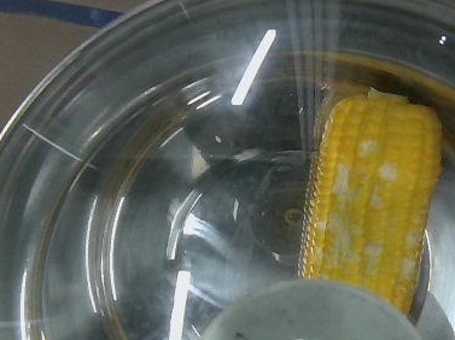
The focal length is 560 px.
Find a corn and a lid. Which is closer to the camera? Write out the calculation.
Corn: at (374, 176), depth ≈ 22.0 cm
Lid: at (138, 200), depth ≈ 26.8 cm
Comparison: 22.0 < 26.8
Closer to the camera: corn
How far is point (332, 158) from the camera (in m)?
0.229
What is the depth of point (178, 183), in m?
0.276
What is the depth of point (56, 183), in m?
0.211
